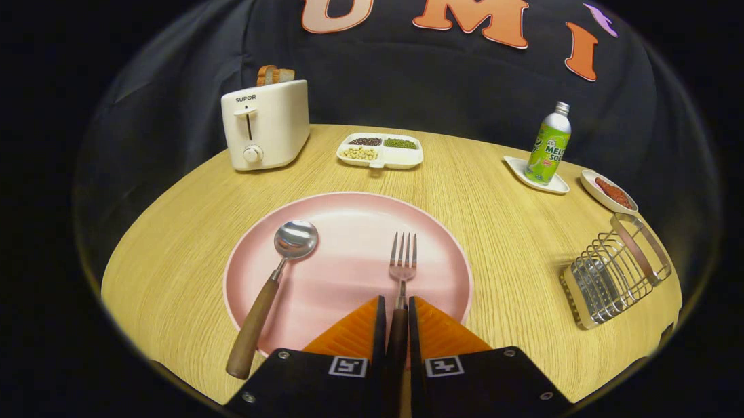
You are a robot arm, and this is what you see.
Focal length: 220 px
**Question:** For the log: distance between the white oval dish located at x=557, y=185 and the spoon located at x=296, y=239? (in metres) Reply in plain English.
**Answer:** My estimate is 0.494 metres.

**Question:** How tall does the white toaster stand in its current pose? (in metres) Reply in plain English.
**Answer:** It stands 0.162 metres high.

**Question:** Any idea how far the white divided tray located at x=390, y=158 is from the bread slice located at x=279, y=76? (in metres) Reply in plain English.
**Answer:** It's about 0.284 metres.

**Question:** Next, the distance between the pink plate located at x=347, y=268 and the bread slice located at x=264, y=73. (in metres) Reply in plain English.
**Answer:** Approximately 0.426 metres.

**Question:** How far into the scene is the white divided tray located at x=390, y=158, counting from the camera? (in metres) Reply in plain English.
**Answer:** Estimated at 0.390 metres.

